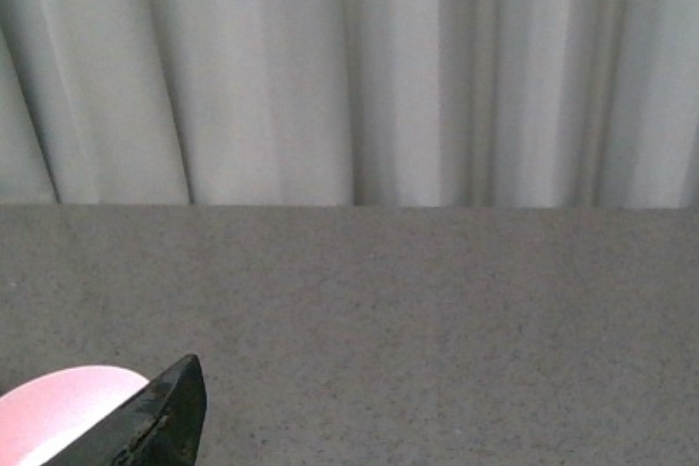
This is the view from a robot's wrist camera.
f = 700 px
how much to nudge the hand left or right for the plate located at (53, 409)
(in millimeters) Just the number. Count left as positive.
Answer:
245
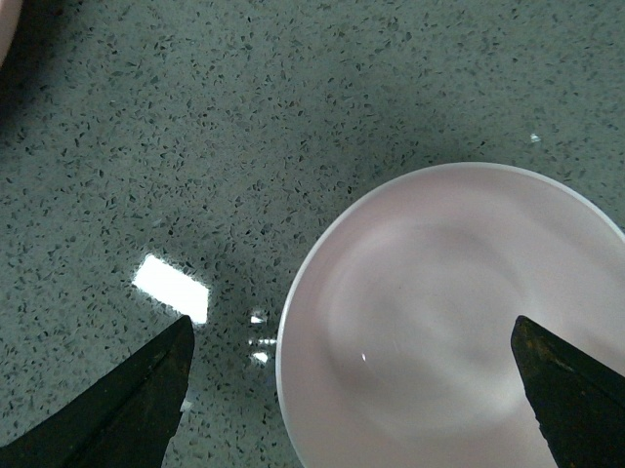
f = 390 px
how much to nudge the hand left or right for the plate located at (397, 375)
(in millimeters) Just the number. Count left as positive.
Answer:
-26
